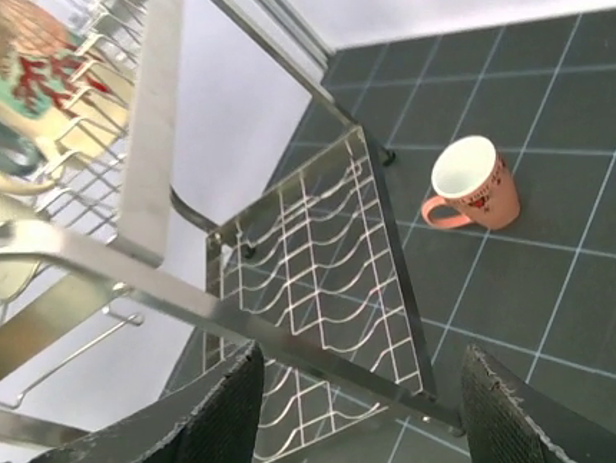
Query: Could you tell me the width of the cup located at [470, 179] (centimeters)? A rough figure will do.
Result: 8 cm
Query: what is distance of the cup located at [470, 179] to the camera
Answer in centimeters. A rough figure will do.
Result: 53 cm
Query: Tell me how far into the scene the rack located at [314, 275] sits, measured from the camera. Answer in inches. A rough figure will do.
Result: 27 in
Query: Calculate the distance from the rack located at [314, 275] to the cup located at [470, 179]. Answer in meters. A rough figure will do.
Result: 0.24 m
